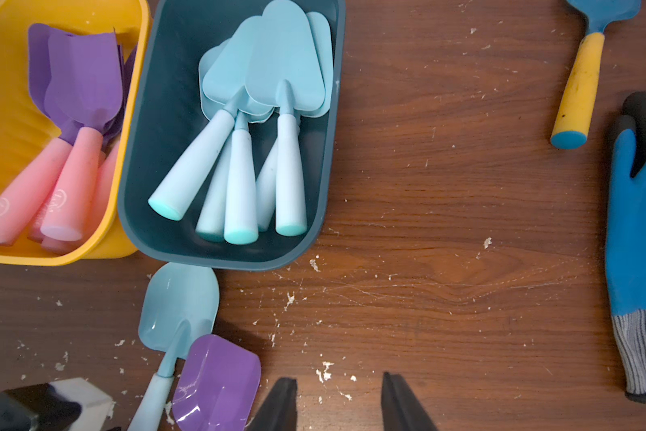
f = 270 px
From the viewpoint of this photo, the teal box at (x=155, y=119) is 23.1cm away.
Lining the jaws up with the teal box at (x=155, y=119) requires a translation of 15.1cm to the left and 6.8cm up.
